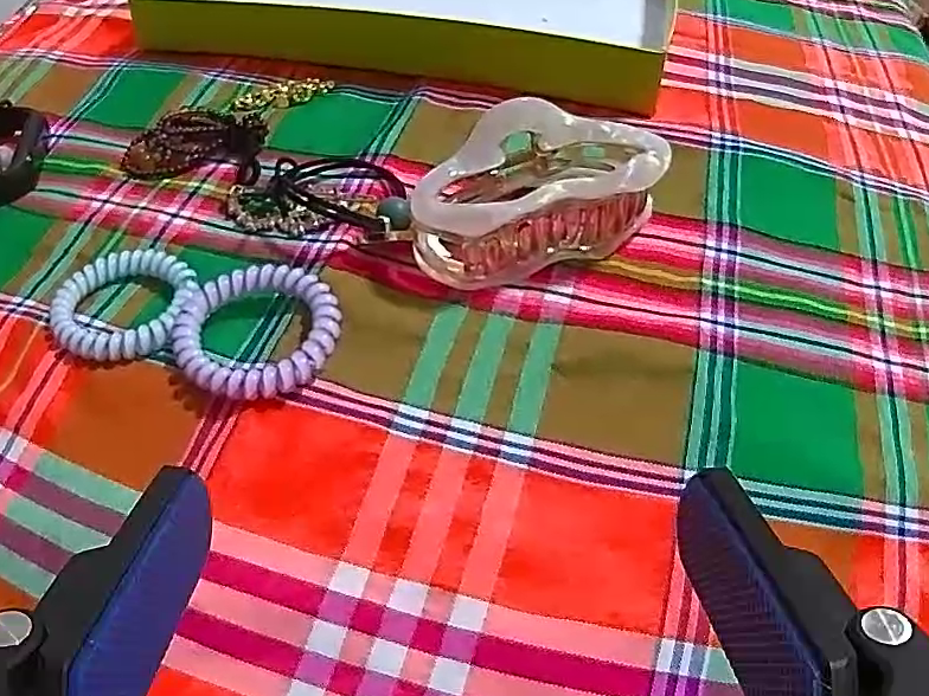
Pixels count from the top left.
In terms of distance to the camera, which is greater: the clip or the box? box
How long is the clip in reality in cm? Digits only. 8.5
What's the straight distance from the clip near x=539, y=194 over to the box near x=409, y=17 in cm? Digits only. 12.8
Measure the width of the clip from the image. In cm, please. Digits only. 5.8
